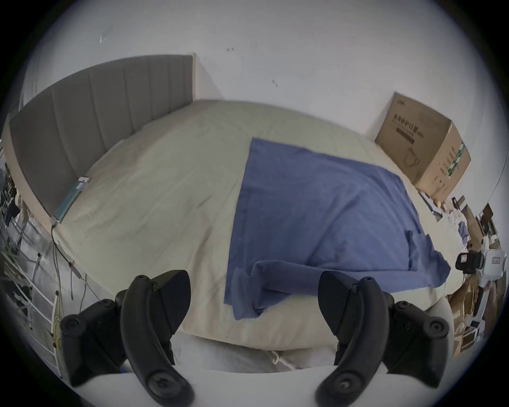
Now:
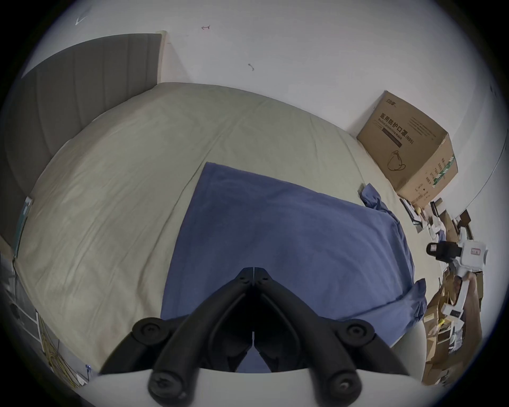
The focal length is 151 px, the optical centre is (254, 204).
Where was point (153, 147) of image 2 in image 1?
[212, 144]
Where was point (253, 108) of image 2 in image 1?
[281, 119]
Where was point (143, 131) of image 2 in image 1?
[199, 134]
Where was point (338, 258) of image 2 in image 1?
[359, 219]
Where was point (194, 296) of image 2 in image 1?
[257, 228]
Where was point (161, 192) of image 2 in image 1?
[226, 169]
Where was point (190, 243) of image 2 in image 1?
[252, 197]
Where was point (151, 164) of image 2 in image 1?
[213, 153]
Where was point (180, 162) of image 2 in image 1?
[236, 153]
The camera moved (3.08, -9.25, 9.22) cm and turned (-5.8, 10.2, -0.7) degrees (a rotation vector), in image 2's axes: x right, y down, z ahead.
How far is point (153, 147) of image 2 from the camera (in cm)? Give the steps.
In image 1: (212, 144)
Lens distortion: too large to triangulate
Estimated depth ~ 26.7 cm
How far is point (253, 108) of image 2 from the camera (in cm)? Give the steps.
In image 1: (281, 119)
Lens distortion: too large to triangulate
Estimated depth ~ 55.5 cm
